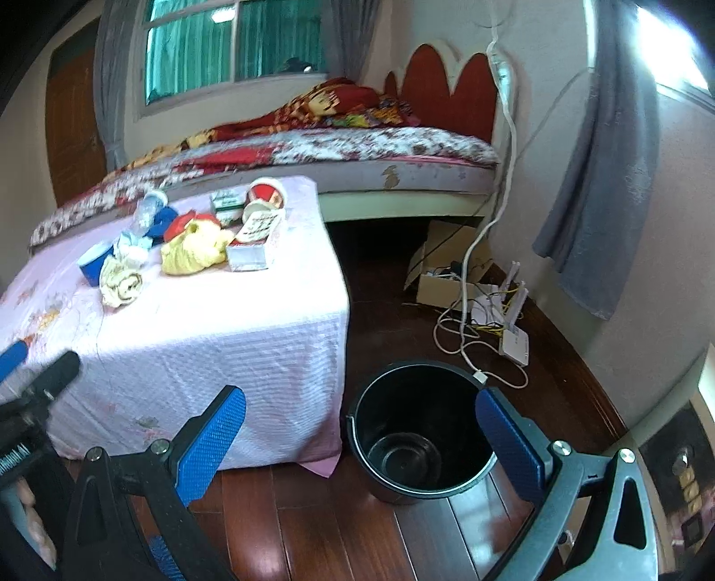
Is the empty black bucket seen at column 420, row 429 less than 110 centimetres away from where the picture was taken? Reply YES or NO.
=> YES
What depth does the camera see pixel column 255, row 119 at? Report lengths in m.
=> It's roughly 1.364 metres from the lens.
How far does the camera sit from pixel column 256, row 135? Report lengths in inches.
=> Roughly 44.9 inches from the viewpoint.
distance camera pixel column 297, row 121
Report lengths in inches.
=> Around 51.0 inches.
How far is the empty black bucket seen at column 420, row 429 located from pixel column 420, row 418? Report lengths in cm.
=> Approximately 3.8 centimetres.
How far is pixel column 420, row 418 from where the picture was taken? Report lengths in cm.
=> 55.1 centimetres from the camera.
